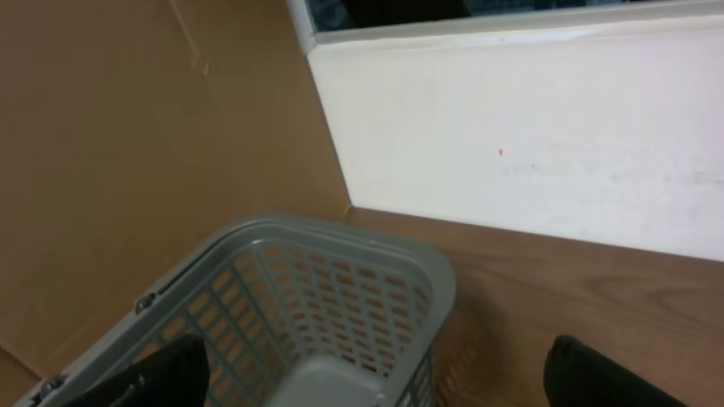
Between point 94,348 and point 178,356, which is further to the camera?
point 94,348

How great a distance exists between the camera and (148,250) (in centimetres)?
55.9

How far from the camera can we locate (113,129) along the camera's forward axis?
19.84 inches

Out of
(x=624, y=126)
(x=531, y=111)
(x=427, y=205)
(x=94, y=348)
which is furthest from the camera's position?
(x=427, y=205)

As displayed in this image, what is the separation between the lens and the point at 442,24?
0.65m

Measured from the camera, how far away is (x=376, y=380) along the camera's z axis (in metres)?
0.55

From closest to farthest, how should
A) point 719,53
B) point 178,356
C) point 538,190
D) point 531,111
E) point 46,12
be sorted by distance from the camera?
point 178,356
point 46,12
point 719,53
point 531,111
point 538,190

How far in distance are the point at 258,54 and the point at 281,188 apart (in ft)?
0.75

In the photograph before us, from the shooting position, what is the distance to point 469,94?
66.4 cm

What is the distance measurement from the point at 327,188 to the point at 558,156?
441 millimetres

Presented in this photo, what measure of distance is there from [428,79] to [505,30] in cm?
14.2

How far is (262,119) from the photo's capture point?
695 mm

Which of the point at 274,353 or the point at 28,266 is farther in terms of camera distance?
the point at 274,353

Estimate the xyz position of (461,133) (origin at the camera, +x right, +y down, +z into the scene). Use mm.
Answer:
(172, -120, 712)

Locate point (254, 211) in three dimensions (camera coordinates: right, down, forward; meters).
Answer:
(-0.181, 0.014, 0.706)

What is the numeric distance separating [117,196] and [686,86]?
0.73 meters

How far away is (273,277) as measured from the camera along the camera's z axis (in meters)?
0.53

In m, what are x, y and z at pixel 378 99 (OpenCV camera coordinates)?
(0.031, -0.188, 0.754)

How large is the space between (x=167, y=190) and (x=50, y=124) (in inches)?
6.04

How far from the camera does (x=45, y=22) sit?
437 millimetres

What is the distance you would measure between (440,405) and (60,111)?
0.57m

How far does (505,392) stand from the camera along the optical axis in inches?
21.25

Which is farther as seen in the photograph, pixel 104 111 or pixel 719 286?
pixel 719 286
